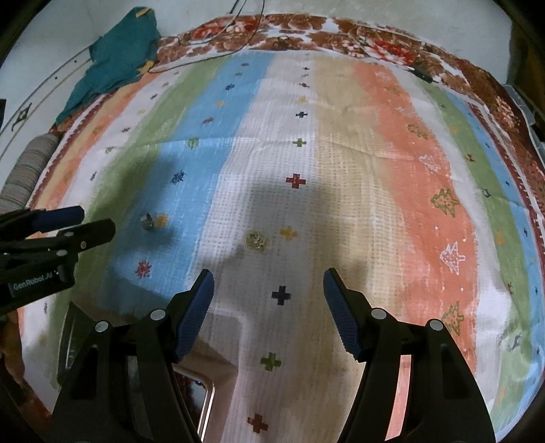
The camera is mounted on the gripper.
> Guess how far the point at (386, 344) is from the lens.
5.6 cm.
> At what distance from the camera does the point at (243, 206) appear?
20.8 cm.
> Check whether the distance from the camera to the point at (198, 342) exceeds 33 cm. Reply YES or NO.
NO.
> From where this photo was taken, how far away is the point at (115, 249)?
19.3 cm.
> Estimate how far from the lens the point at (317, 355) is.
13.9 cm.
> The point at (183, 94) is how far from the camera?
34.1 cm.
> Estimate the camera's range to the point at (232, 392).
12.3 cm.
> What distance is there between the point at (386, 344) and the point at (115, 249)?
26.1 cm.
